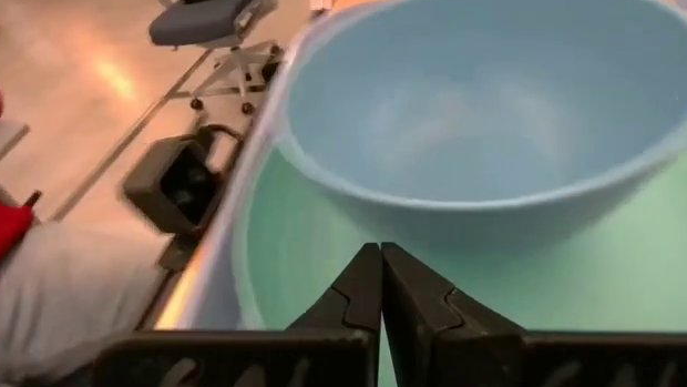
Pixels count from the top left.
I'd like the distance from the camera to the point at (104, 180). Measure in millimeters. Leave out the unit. 1851
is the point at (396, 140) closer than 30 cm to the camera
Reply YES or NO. YES
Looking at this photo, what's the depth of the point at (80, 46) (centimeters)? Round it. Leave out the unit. 344
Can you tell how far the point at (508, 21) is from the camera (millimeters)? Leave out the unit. 198
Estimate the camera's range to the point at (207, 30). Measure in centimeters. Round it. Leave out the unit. 170
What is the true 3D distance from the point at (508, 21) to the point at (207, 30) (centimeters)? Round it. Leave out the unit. 180
